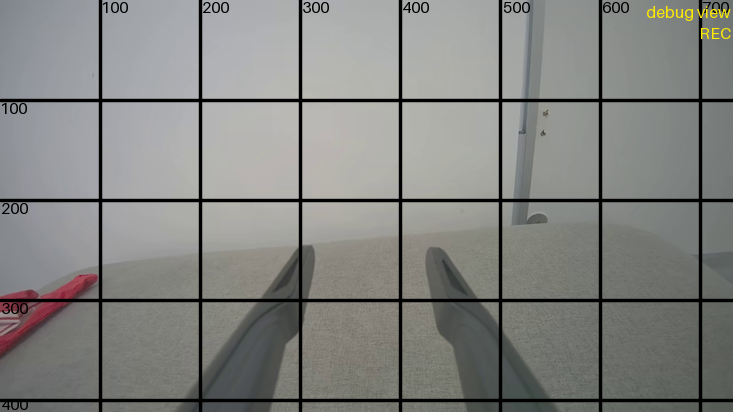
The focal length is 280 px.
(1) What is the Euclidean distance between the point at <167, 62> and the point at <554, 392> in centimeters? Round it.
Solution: 70
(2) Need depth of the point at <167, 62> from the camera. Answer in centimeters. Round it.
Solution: 50
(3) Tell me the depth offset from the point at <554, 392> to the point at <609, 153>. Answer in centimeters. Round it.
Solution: 35
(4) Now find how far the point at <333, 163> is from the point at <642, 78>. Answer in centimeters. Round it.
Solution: 59
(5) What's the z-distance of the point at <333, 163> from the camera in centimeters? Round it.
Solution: 56
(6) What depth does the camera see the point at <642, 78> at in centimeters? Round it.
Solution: 49
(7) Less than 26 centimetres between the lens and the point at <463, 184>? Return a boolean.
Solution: False
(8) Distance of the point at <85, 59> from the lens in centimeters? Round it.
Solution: 50
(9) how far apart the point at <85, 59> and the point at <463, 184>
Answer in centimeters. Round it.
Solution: 75
